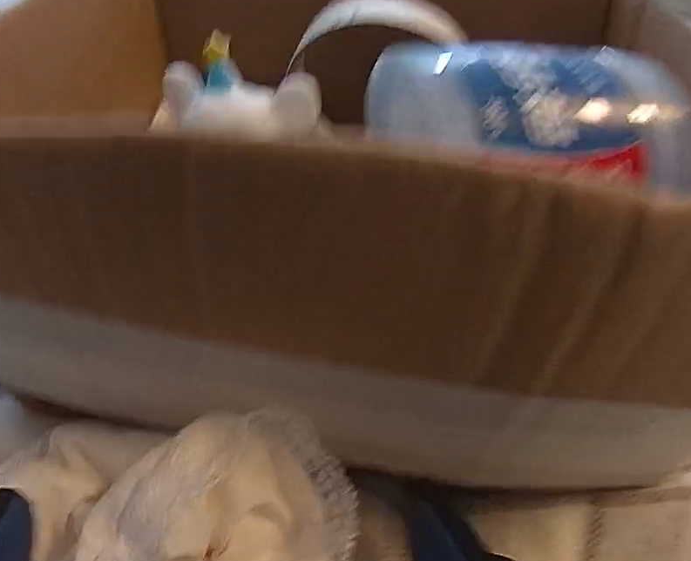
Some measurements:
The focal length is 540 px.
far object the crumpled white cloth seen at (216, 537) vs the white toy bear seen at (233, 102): the white toy bear
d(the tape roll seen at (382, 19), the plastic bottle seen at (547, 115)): 0.083 metres
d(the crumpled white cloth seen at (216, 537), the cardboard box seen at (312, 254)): 0.058 metres
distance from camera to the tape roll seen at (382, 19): 0.172 metres
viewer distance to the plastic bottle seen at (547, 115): 0.115 metres
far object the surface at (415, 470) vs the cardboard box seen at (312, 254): the surface at (415, 470)
